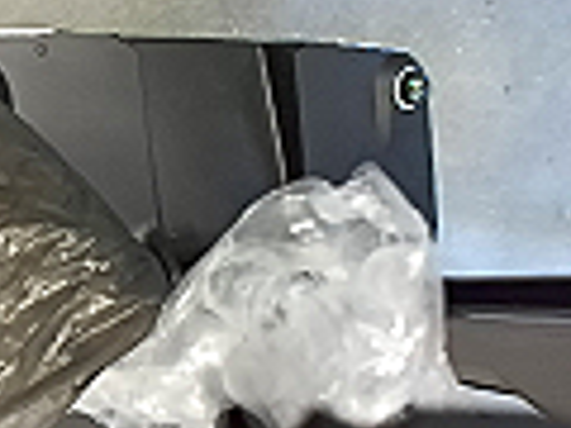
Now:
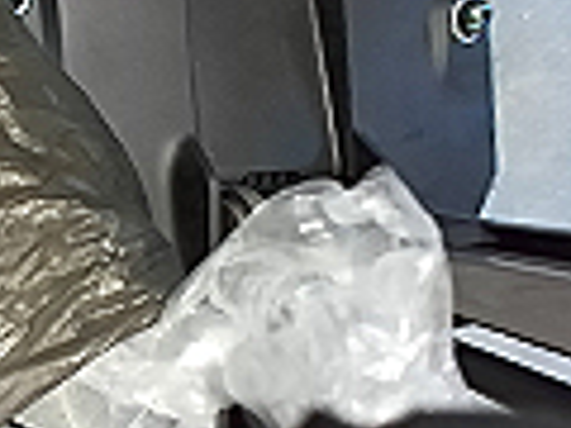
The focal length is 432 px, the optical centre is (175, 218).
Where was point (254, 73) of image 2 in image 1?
[212, 150]
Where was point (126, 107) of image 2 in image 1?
hidden
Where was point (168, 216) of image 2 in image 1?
hidden
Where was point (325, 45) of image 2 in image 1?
[279, 118]
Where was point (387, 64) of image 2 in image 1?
[337, 135]
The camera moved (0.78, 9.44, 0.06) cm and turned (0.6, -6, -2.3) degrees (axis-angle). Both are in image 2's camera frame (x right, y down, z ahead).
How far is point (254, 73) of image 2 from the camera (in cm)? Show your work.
Same point in image 1: (212, 150)
Lens distortion: small
Corrected for the turn = (212, 150) rotated by (-0.6, 6, 2.3) degrees = (261, 156)
Parallax in y = 156 - 73 = 83 px
Pixels from centre = 156 - 218 = -62 px
Depth = (focal length · move down - pixels from centre · move ahead) / parallax = (432 · 9.44 - (-62) · 0.06) / 83 = (4078.08 - (-3.72)) / 83 = 4081.8 / 83 = 49.2 cm
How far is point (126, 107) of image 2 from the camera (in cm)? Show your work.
Same point in image 1: hidden, so can't triangulate
Depth ≈ 40.9 cm
